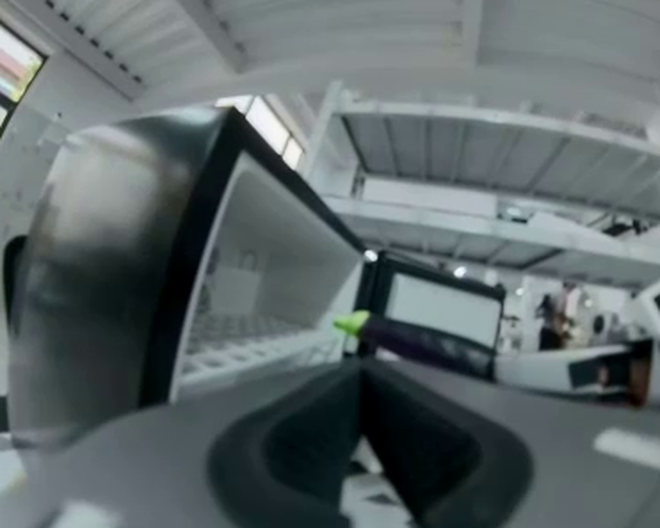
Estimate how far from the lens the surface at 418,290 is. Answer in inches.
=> 21 inches
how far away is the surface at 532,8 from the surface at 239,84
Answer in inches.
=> 95 inches
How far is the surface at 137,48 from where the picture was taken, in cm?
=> 201 centimeters
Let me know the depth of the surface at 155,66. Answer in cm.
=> 228 centimeters
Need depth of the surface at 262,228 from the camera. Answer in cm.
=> 40 centimeters
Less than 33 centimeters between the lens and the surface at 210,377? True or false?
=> true
